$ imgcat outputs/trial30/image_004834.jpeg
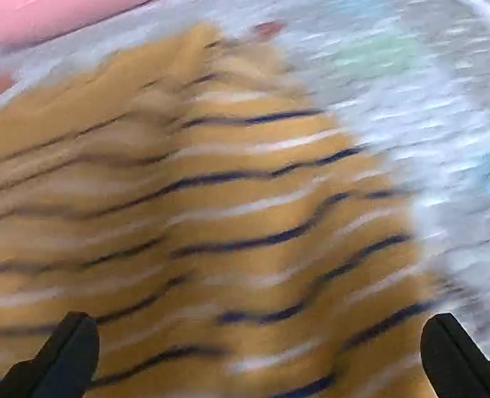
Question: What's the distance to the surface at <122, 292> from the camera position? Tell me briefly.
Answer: About 20.0 centimeters from the camera.

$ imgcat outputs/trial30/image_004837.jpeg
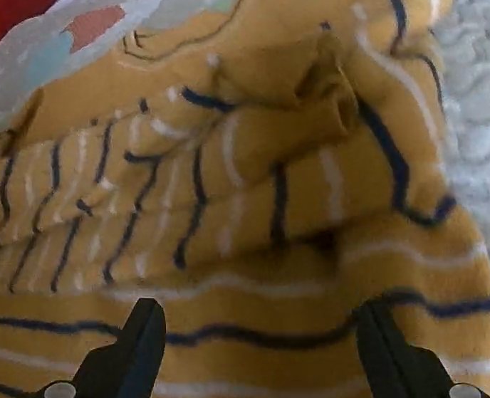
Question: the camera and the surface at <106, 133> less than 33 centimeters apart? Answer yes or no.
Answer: Yes.

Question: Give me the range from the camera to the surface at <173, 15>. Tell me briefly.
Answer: The surface at <173, 15> sits about 40.2 centimeters away.

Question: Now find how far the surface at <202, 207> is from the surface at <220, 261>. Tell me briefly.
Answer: Roughly 2.8 centimeters in a straight line.

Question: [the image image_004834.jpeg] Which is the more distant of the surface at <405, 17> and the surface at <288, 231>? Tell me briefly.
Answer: The surface at <405, 17> is the farther one.

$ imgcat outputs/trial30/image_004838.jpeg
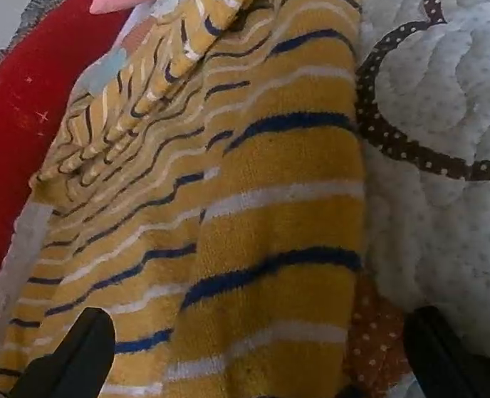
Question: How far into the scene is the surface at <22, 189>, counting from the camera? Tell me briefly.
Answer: Close to 69.3 centimeters.

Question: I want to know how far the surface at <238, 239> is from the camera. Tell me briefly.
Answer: It's roughly 12.0 centimeters from the lens.

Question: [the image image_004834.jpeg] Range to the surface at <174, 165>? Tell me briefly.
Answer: 24.1 centimeters, roughly.

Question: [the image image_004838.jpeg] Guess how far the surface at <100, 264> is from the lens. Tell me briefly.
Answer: 23.6 centimeters, roughly.

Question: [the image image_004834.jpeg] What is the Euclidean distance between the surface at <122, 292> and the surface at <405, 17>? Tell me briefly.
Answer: Just about 31.5 centimeters.

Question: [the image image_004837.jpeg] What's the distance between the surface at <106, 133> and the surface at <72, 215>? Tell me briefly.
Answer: About 5.7 centimeters, straight-line.

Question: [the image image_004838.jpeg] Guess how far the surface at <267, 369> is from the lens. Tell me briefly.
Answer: Looks like 10.2 centimeters.

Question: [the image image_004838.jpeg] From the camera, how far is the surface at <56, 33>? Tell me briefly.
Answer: Around 84.0 centimeters.

